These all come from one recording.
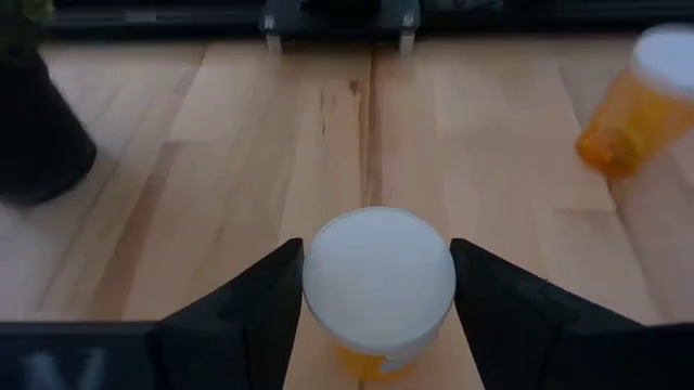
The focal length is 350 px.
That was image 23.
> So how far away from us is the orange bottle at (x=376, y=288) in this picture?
9.8 cm
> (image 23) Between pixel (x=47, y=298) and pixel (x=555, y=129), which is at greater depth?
Pixel (x=555, y=129)
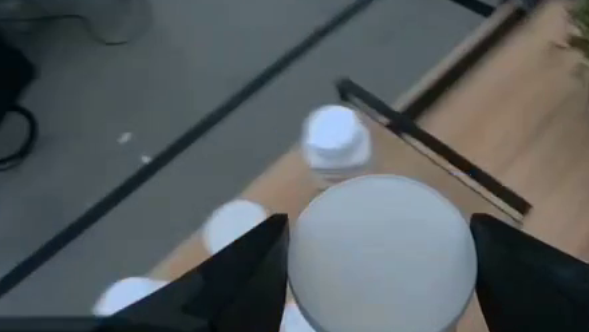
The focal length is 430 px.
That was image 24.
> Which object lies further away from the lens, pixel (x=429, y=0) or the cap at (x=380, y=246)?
Pixel (x=429, y=0)
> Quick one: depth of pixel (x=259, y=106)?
180.8 cm
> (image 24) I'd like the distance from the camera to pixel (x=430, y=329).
9.0 cm
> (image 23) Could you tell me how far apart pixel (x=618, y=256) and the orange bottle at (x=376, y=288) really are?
15.1 cm
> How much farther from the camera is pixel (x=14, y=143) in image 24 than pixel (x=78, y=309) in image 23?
184.1 cm
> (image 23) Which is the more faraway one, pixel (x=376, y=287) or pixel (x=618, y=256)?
Pixel (x=618, y=256)
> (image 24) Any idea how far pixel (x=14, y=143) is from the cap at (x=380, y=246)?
227.8 cm
